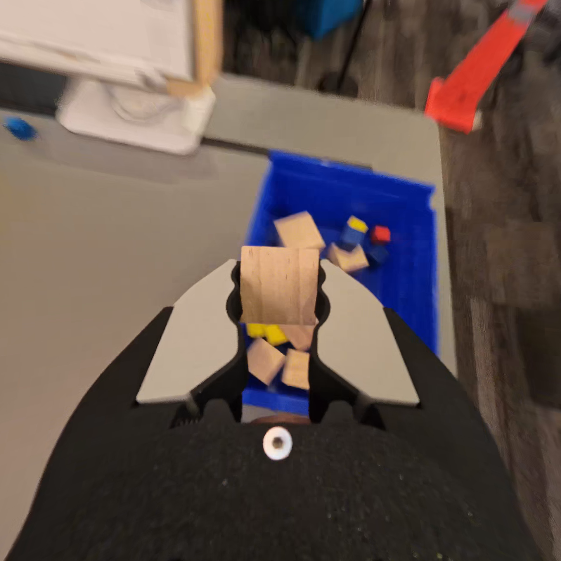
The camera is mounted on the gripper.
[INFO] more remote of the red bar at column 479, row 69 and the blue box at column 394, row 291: The red bar
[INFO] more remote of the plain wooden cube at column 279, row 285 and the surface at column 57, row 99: The surface at column 57, row 99
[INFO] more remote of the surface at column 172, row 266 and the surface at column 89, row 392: The surface at column 172, row 266
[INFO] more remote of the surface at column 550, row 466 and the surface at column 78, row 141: The surface at column 550, row 466
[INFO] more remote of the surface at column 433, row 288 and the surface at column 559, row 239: The surface at column 559, row 239
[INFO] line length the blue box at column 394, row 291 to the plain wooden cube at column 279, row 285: 25.5 cm
